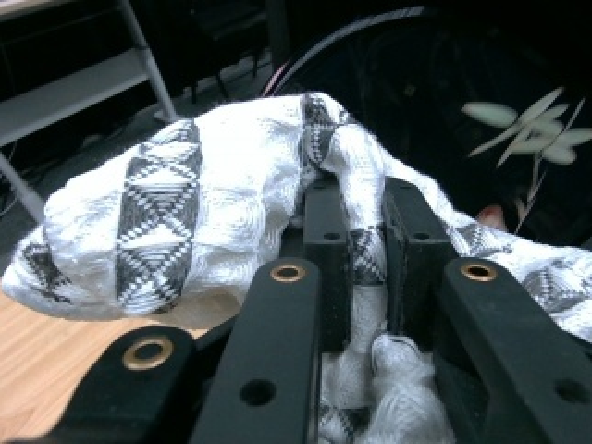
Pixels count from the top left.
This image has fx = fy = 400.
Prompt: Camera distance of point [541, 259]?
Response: 3.7 in

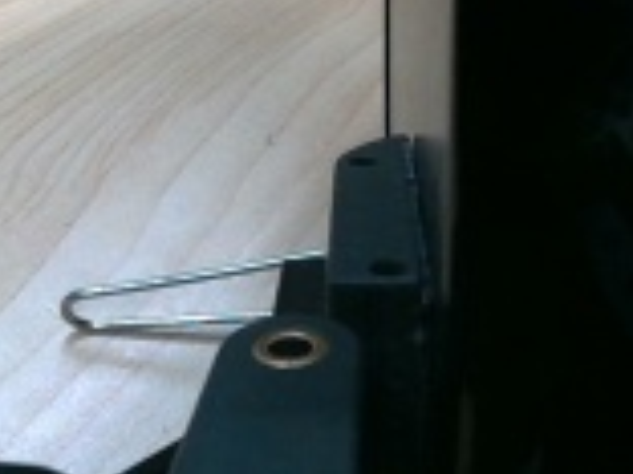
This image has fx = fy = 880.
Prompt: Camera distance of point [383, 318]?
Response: 3.3 in

